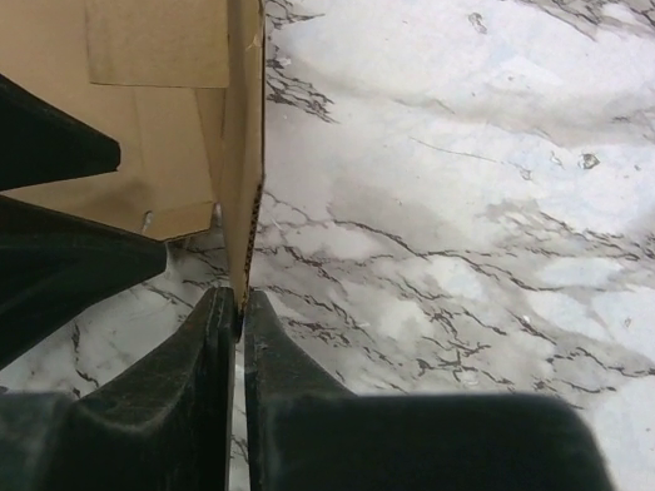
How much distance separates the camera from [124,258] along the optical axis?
16.0 centimetres

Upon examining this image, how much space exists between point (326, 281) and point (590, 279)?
0.095 m

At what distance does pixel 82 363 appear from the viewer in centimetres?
19.3

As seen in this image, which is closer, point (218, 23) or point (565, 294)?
point (218, 23)

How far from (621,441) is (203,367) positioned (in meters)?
0.158

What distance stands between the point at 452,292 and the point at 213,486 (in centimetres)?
12.7

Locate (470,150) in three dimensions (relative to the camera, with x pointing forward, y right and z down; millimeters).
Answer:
(227, 57, -38)

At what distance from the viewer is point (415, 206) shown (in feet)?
0.716

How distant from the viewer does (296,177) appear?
0.728 feet

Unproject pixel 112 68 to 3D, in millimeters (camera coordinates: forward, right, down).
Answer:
(154, -64, -53)

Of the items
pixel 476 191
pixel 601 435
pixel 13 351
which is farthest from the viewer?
pixel 476 191

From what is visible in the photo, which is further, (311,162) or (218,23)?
(311,162)

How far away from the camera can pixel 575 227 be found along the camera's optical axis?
0.710 ft

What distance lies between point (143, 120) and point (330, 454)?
22.3 centimetres

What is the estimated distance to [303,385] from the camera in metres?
0.083

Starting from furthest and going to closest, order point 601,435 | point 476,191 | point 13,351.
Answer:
point 476,191
point 601,435
point 13,351

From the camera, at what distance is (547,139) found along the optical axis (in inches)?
9.05

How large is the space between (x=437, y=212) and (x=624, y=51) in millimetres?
112

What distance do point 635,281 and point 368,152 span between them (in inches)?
4.24

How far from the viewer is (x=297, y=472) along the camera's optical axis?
0.031 metres

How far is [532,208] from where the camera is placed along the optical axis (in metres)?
0.219

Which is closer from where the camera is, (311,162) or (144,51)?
(144,51)

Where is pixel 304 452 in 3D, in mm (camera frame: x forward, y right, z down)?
(32, -1, 12)
